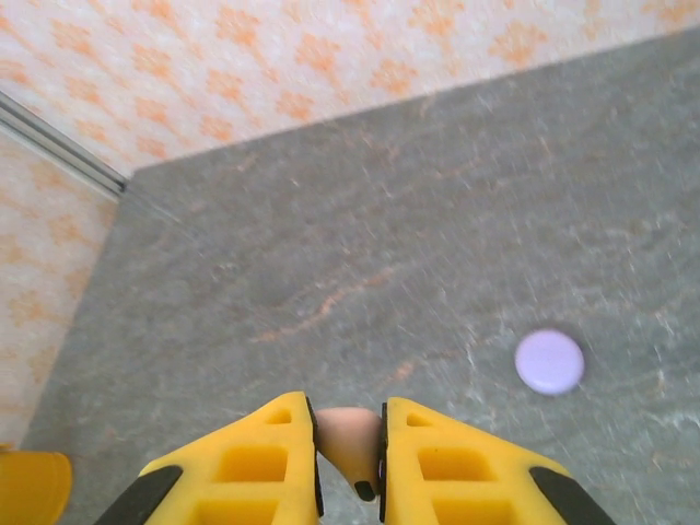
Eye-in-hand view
The pink earbud at (347, 438) has a depth from the camera of 8.7 centimeters.
From the lens, pixel (47, 408) is about 58.4 centimeters away.
As the crow flies, pixel (658, 461) to the pink earbud at (347, 438) is 30.4 centimeters.
The depth of pixel (499, 258) is 39.8 centimeters.
Pixel (499, 258) and pixel (47, 408) are 62.4 centimeters apart.
The depth of pixel (24, 496) is 46.2 centimeters.
The estimated depth of pixel (499, 43) from the camera is 46.2 centimeters.
